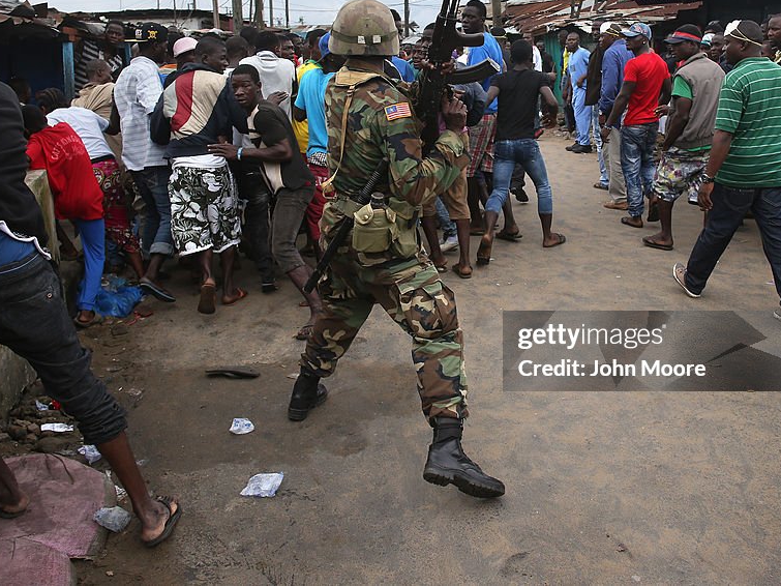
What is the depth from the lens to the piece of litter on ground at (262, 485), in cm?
296.5
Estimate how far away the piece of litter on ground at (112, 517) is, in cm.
269.5
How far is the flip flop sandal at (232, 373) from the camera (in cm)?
409.8
